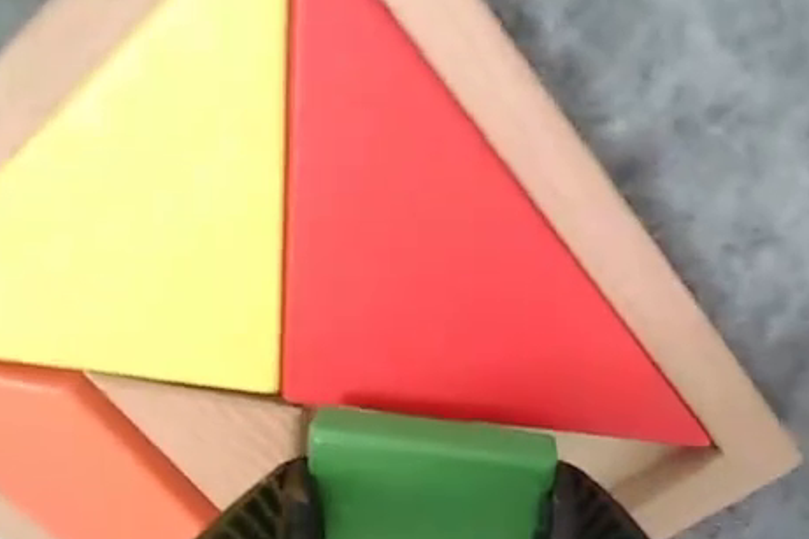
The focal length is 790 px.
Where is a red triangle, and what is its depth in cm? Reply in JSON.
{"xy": [429, 276], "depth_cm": 12.3}
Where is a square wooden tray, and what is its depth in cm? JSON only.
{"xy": [723, 446], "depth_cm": 13.5}
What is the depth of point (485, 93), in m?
0.112
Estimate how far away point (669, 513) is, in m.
0.143
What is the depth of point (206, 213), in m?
0.119
